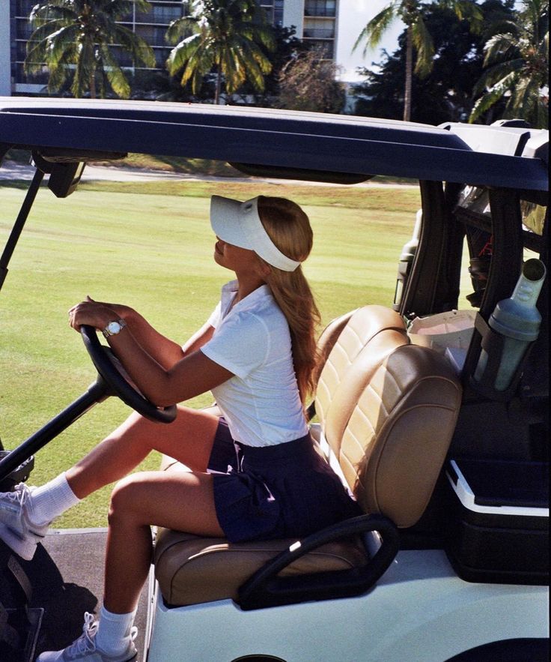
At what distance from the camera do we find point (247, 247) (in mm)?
2010

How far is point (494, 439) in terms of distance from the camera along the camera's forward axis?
201 cm

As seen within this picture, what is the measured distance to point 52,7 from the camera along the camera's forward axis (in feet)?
122

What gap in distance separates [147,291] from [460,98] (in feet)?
112

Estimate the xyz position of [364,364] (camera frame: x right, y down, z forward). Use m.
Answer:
(0.26, 0.10, 2.31)

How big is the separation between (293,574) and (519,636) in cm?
56

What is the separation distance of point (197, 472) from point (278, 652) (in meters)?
0.50

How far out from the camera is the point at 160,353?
242cm

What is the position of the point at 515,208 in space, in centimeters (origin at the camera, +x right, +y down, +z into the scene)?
(55, -28, 182)

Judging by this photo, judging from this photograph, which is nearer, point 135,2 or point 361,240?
point 361,240

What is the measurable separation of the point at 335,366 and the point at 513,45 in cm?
3435

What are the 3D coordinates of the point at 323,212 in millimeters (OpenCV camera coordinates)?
(1040, -2588, 17328)

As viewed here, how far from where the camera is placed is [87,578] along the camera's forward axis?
262cm

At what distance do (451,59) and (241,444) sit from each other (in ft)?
134

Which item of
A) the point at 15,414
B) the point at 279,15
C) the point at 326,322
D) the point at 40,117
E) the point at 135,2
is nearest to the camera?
the point at 40,117

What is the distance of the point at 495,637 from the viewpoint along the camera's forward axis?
188 cm

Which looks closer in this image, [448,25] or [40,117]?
[40,117]

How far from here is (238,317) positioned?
6.61ft

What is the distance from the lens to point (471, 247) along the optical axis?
8.39ft

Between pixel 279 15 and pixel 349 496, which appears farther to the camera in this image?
pixel 279 15

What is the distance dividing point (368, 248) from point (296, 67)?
27.8 metres

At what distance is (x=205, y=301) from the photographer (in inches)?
312

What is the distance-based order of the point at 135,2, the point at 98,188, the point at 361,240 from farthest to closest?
the point at 135,2
the point at 98,188
the point at 361,240
